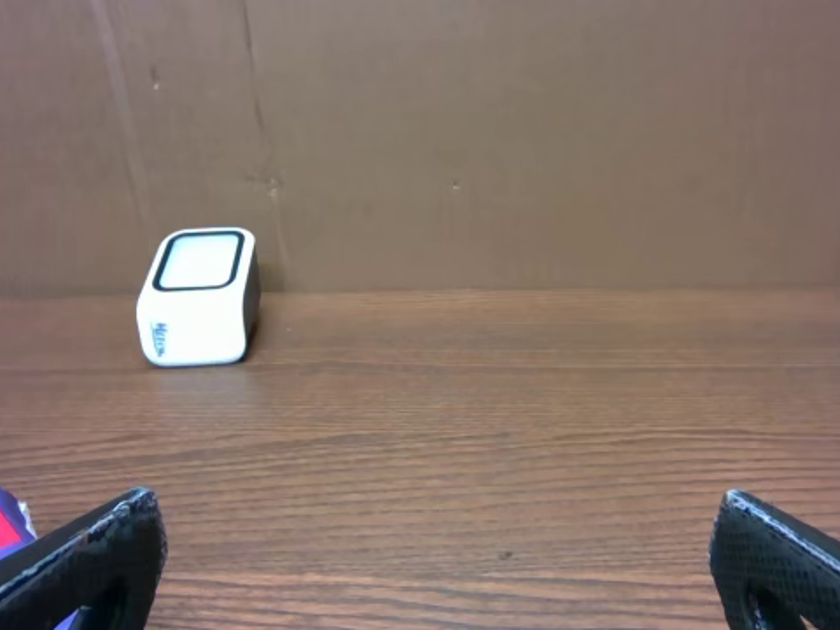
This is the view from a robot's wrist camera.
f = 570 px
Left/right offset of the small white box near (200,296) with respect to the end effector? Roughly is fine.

left 203 mm

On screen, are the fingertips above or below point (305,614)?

above

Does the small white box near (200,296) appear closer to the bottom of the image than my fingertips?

no

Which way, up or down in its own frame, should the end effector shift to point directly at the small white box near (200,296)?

down

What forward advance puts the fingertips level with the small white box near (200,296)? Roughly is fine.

373 mm

